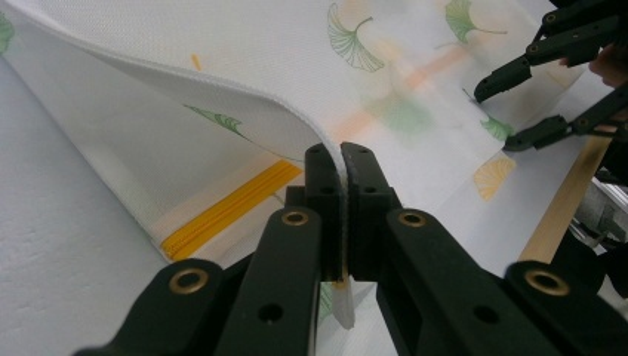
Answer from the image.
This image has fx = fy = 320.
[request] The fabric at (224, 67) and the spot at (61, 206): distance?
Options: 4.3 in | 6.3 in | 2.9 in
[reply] 4.3 in
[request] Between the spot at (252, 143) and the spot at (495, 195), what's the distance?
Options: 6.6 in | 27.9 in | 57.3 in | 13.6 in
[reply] 6.6 in
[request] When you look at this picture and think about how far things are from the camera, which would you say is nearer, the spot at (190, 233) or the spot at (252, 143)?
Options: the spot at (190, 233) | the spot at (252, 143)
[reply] the spot at (190, 233)
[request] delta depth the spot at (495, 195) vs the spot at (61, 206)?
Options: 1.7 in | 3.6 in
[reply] 3.6 in
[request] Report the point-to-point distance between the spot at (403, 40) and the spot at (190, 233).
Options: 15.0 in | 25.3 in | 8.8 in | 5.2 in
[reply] 8.8 in
